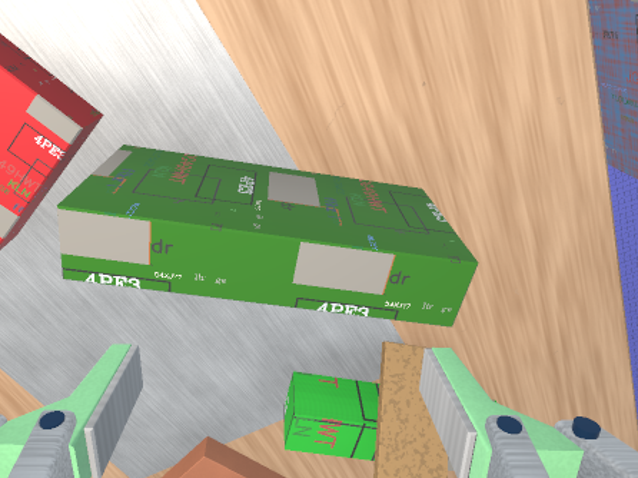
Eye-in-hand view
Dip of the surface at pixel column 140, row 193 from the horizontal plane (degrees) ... 90
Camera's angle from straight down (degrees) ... 28
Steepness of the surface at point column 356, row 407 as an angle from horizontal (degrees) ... 90
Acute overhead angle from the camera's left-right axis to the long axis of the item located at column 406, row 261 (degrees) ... 11
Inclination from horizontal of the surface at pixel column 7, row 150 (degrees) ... 0
